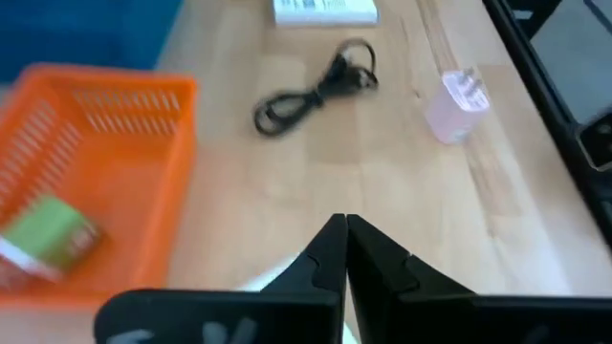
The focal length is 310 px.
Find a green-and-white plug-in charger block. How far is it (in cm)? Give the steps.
Pixel: (50, 235)
Edges: (20, 214), (72, 265)
Size in the image = √((72 - 20)² + (265 - 214)²) = 73 px
Physical size ≈ 4.1 cm
Depth = focal length · physical size / size in the image = 310 · 4.1 / 73 = 17.4 cm
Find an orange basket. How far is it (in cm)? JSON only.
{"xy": [98, 132], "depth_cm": 24.9}
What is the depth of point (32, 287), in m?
0.18
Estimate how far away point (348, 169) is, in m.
0.26
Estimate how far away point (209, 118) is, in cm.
27.1
